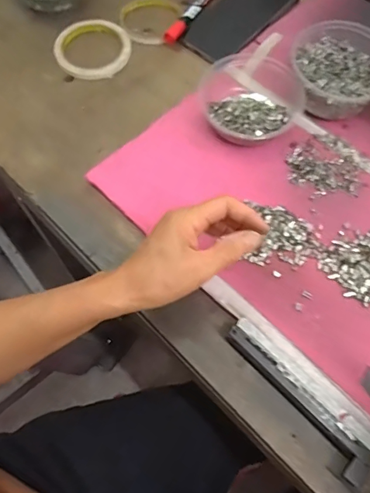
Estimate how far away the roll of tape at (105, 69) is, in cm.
57.6
